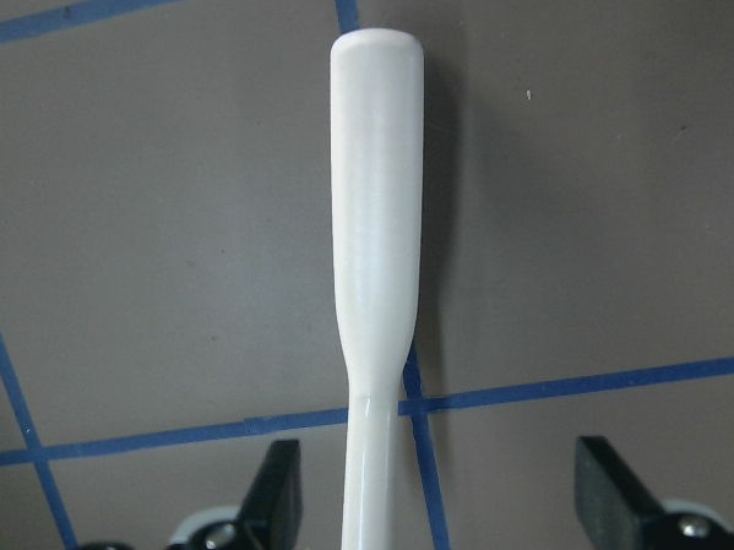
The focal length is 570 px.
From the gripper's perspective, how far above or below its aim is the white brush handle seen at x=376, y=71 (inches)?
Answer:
4.9 inches up.
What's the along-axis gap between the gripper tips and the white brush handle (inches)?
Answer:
Roughly 2.9 inches.
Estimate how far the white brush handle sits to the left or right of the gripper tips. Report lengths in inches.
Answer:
0.8 inches left.
